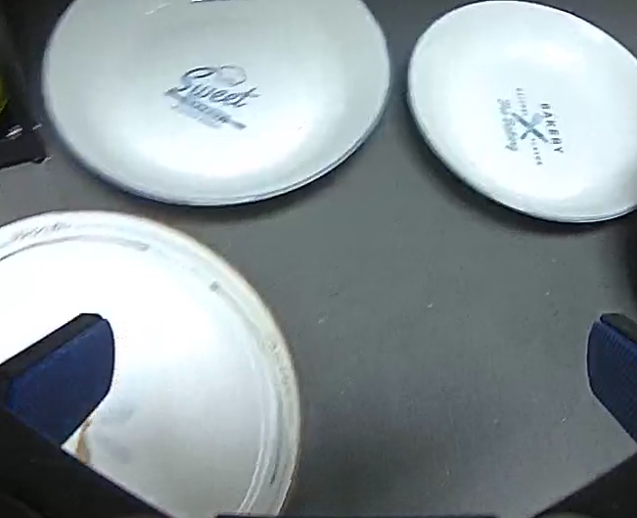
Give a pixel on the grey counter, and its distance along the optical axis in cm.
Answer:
(440, 306), 38.4 cm

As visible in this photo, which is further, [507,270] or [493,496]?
[507,270]

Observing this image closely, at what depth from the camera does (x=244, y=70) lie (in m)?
0.442

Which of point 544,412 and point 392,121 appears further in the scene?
point 392,121

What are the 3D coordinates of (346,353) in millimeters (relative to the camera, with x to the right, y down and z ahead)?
(14, 48, 367)

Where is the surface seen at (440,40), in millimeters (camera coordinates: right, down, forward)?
(77, -137, 439)

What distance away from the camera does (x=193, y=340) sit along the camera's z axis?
1.133 ft

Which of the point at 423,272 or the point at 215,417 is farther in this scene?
the point at 423,272

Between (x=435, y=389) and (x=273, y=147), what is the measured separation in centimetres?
16.5

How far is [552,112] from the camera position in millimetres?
447

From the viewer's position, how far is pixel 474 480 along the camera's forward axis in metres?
0.341

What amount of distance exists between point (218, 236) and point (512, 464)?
0.194 metres

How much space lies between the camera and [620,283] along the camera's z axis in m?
0.399

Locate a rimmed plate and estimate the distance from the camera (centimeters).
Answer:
(166, 354), 34.6 centimeters

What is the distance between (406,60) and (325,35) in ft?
0.197

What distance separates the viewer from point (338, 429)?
1.142 feet

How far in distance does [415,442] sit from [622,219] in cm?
19.3

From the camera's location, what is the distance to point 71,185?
1.305 feet

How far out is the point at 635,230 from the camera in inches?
16.39
